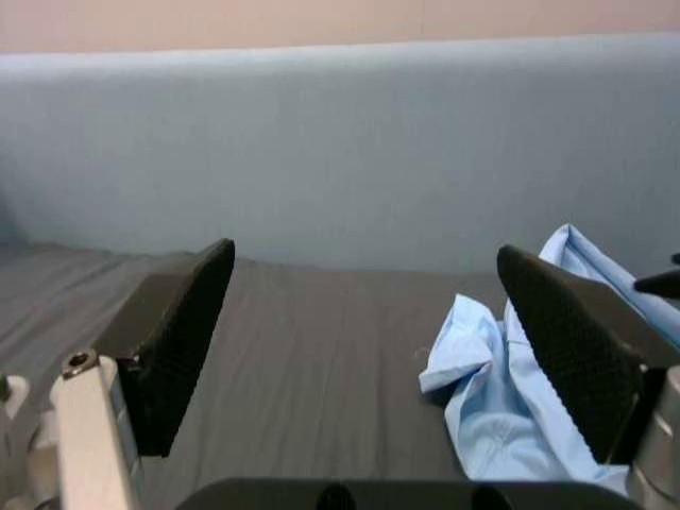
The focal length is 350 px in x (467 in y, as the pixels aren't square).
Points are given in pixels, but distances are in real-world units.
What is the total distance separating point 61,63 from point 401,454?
103.2 cm

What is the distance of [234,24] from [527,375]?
860mm

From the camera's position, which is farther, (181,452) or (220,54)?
(220,54)

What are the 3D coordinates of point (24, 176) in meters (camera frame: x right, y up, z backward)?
(-0.849, 0.164, -0.943)

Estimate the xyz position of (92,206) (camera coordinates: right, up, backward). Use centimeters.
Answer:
(-65.8, 10.2, -93.3)

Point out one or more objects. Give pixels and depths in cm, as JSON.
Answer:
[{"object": "seat", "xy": [318, 352], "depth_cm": 54.3}, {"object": "backrest", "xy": [340, 149], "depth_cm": 77.8}, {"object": "shirt", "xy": [498, 409], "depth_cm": 41.4}]

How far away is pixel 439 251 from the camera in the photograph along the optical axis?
80.8cm

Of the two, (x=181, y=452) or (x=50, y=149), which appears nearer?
(x=181, y=452)

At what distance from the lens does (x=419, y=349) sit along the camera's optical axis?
54.1 cm

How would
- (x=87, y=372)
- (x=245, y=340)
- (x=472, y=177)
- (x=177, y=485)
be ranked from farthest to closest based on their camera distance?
1. (x=472, y=177)
2. (x=245, y=340)
3. (x=177, y=485)
4. (x=87, y=372)

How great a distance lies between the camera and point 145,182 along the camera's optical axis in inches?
34.79

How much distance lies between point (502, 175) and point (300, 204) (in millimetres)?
451

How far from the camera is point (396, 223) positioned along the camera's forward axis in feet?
2.641

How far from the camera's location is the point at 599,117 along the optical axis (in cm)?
68.0

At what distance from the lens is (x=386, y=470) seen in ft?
1.289

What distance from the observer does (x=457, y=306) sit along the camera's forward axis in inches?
21.89

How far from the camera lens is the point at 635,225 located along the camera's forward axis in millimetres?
725

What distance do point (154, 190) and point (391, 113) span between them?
60.9cm
